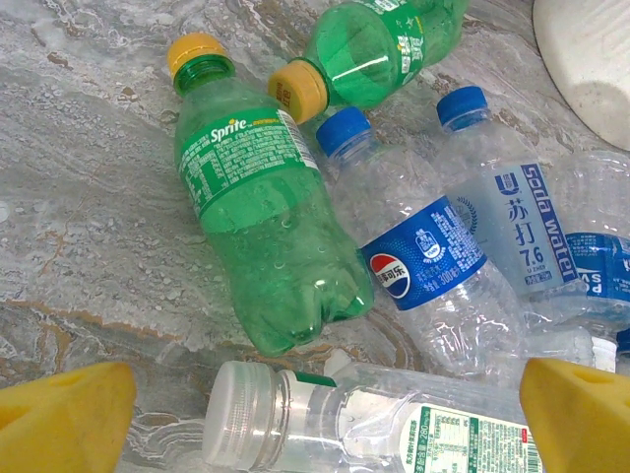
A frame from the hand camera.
Operator: width check, the green bottle at (250, 174) vs 12 centimeters: is it wider
Answer yes or no.
Robot: No
Operator: Find the distance between the green bottle at (250, 174) and the green-printed label at (250, 143). (Unit: cm)
Robot: 1.4
Operator: what is distance of the green-printed label at (250, 143) to the camera
(Unit: cm)
Robot: 16.0
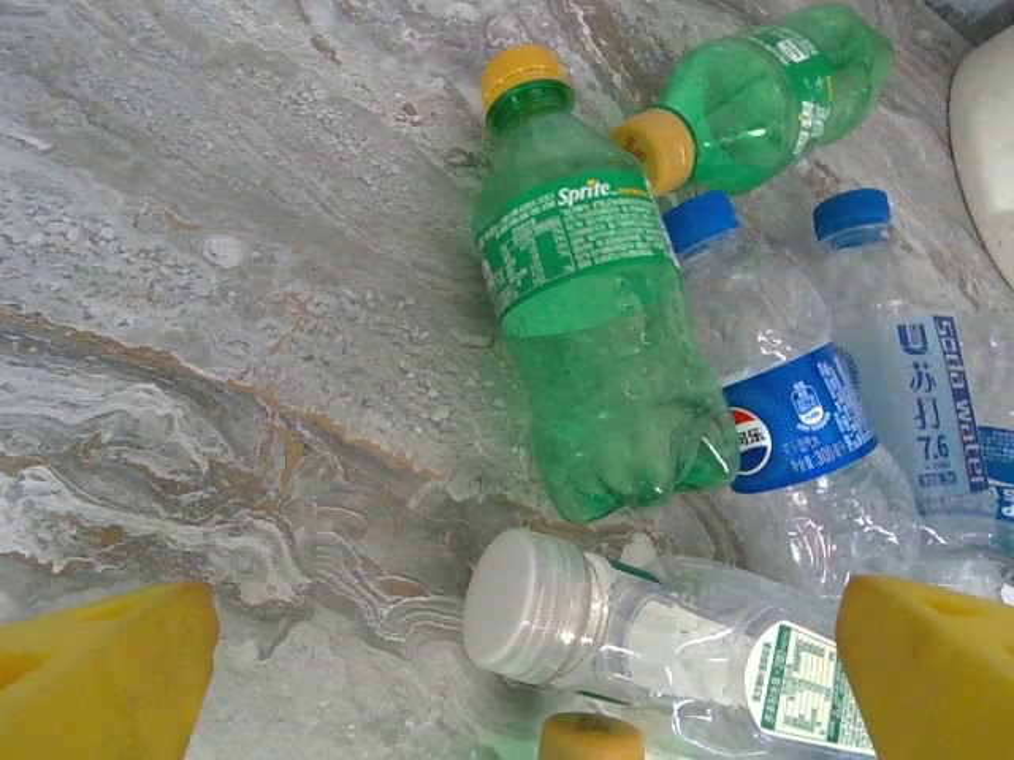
Operator: Find the distance between the green bottle at (631, 420) and the green-printed label at (590, 220). (Unit: cm)
Robot: 5.9
Operator: what is distance of the green-printed label at (590, 220) to the camera
(Unit: cm)
Robot: 18.0
